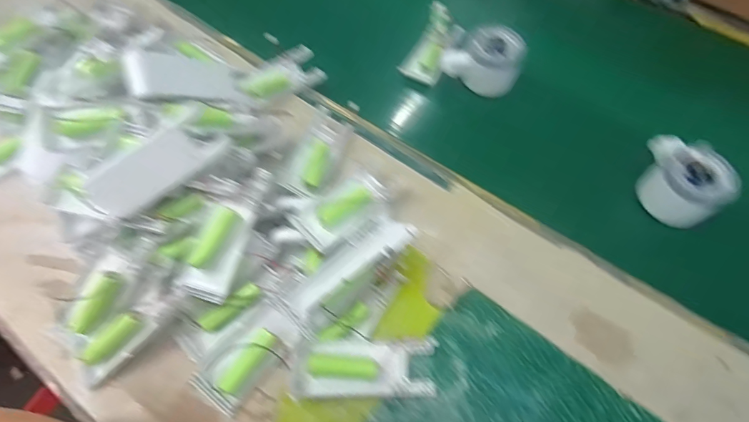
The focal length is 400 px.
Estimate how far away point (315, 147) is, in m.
0.36
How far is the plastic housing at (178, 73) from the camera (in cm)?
33.8
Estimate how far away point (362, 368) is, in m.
0.28
